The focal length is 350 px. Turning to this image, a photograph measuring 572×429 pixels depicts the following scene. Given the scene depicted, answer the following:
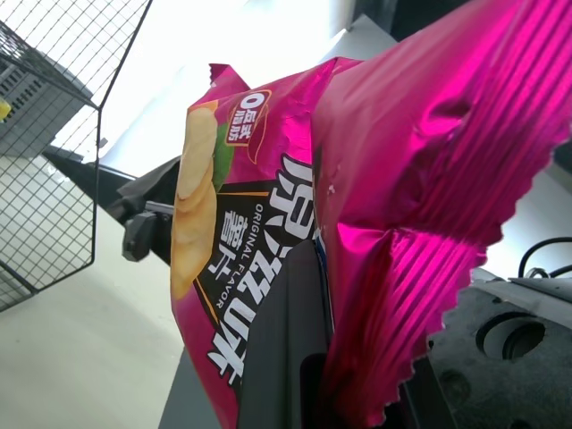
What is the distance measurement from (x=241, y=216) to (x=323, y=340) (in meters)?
0.066

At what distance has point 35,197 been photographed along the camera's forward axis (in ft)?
1.778

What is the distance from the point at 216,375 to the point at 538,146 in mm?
108

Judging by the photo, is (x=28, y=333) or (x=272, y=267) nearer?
(x=272, y=267)

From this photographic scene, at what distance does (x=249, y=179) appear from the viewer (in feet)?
0.417

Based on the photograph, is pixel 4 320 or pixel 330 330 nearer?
pixel 330 330

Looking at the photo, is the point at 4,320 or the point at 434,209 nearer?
the point at 434,209

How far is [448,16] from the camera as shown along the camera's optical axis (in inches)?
2.42

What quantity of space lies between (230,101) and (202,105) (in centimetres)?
2.8

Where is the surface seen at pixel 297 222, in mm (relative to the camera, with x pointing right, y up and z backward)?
(3, -1, -107)

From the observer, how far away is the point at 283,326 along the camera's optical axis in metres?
0.067

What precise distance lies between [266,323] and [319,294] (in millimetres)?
12

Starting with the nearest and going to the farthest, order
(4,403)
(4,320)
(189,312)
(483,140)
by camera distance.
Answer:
(483,140), (189,312), (4,403), (4,320)

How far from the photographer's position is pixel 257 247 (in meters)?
0.115

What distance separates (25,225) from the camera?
1.536 ft

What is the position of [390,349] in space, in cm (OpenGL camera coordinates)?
(1.8, -2.3, -6.0)

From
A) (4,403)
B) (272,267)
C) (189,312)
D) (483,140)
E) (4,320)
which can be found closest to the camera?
(483,140)

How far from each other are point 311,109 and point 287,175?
2.3 cm

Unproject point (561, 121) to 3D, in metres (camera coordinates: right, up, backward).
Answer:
(0.040, 0.014, -0.050)

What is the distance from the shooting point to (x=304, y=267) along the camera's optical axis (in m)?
0.077

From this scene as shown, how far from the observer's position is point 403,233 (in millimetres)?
60

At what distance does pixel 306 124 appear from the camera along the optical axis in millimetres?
113
